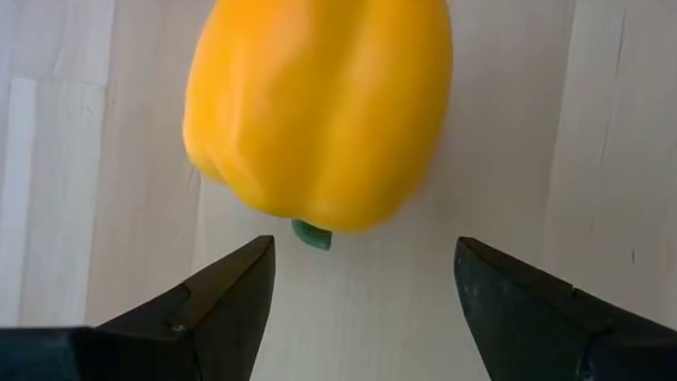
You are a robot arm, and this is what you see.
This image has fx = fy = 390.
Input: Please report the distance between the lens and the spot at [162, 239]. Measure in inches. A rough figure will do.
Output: The z-distance from the camera to the spot at [162, 239] is 7 in.
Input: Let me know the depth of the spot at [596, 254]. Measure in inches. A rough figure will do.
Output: The distance between the lens and the spot at [596, 254] is 6 in.
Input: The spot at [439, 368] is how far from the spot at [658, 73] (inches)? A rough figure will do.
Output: The spot at [658, 73] and the spot at [439, 368] are 6 in apart.
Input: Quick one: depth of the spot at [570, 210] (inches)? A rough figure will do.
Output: The spot at [570, 210] sits 6 in from the camera.
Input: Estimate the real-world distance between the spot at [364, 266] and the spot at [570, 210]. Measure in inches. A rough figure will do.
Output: Measured point to point, the spot at [364, 266] and the spot at [570, 210] are 3 in apart.
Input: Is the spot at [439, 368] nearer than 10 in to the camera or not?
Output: yes
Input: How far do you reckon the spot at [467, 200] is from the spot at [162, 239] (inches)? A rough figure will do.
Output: The real-world distance between the spot at [467, 200] and the spot at [162, 239] is approximately 5 in.
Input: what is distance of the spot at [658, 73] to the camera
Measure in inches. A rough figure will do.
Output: The depth of the spot at [658, 73] is 6 in.
